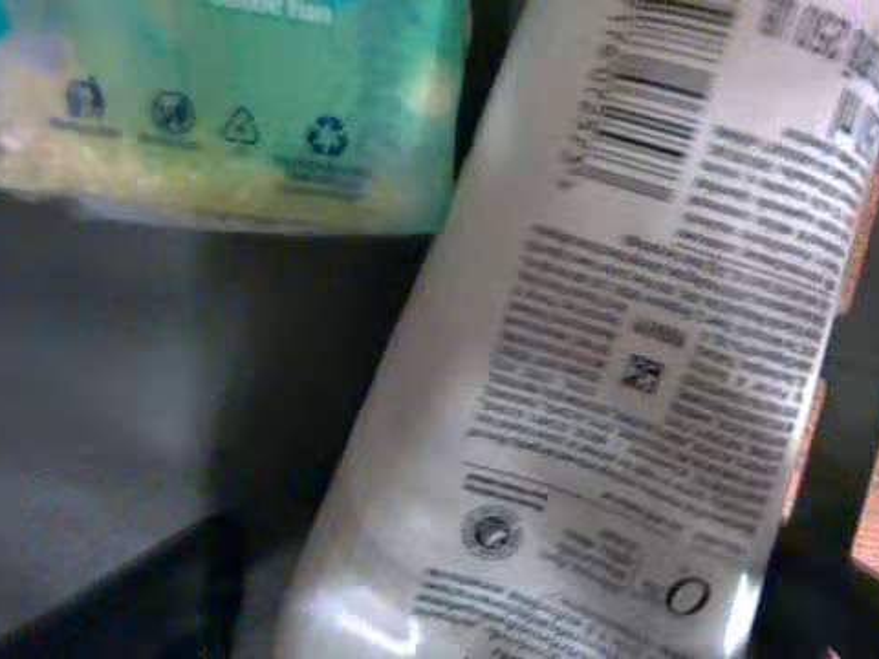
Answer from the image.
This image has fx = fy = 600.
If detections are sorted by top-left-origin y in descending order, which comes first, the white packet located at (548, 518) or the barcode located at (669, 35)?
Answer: the white packet
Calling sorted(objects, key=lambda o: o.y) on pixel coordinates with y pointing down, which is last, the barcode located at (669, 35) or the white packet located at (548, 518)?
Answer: the white packet
